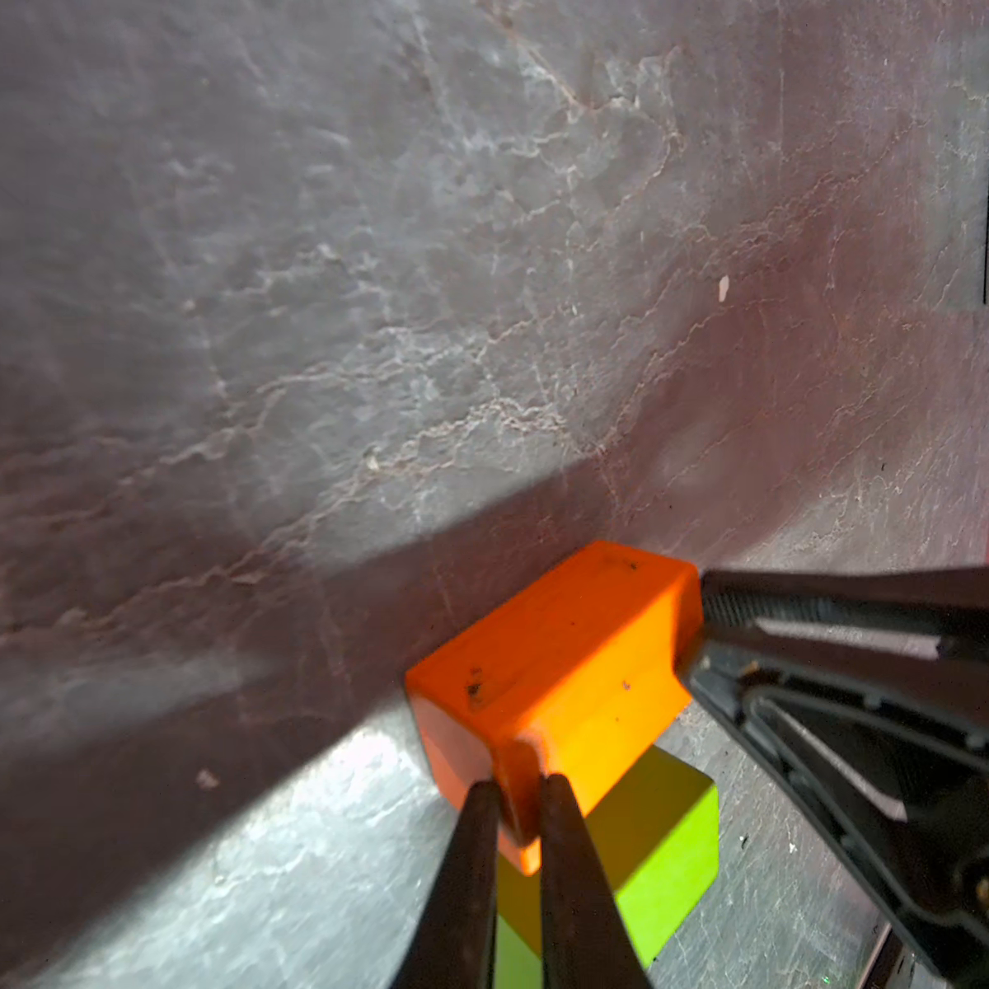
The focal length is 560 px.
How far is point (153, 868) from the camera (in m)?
0.08
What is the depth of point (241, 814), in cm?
9.2
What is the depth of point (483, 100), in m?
0.11
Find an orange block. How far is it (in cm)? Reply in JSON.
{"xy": [550, 691], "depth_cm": 9.6}
